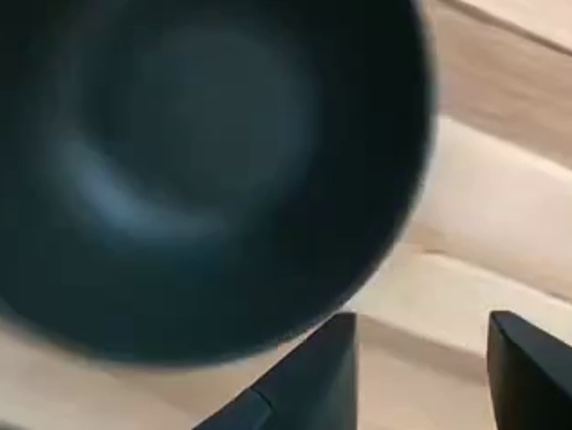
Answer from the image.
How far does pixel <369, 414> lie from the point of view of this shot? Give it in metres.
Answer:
It's about 0.247m away.
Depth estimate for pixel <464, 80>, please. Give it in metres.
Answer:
I'd say 0.229m.
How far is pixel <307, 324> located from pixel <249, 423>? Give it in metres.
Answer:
I'd say 0.131m.
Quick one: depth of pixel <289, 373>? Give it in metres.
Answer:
I'd estimate 0.078m.
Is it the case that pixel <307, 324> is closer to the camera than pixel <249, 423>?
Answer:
No
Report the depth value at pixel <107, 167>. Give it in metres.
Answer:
Depth: 0.238m.
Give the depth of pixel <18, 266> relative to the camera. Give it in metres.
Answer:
I'd estimate 0.209m.
